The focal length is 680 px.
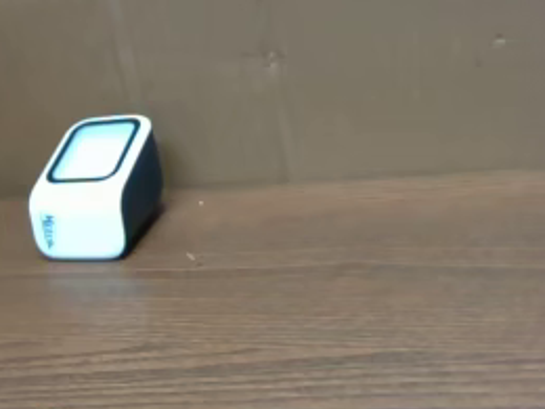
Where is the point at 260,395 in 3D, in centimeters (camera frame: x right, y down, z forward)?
(-0.7, 10.9, 38.9)

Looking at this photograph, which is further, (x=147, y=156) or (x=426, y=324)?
(x=147, y=156)

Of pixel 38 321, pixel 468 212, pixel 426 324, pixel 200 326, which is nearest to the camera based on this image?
pixel 426 324

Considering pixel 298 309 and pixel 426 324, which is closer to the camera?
pixel 426 324

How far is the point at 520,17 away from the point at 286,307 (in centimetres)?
30.5

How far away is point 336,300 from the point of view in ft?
1.53

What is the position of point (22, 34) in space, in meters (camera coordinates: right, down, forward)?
(-0.254, -0.172, 0.673)

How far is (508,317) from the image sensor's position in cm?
42.2

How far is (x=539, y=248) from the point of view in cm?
48.7

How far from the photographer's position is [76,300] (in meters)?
0.52

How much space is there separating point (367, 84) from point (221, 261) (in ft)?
0.68

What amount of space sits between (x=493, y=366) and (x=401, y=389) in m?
0.05

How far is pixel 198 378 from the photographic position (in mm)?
412

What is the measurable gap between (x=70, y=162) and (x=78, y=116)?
0.392ft

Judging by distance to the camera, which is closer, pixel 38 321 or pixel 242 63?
pixel 38 321

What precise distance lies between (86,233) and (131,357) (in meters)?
0.16

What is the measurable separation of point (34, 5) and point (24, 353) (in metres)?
0.36

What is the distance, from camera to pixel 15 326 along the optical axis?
49.7cm

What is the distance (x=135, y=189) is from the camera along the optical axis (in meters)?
0.58

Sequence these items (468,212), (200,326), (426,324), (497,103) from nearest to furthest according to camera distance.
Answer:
(426,324) < (200,326) < (468,212) < (497,103)

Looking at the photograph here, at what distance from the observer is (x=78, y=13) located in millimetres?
647

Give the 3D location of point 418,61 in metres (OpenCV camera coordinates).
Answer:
(0.124, -0.122, 0.591)

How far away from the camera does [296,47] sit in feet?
2.00
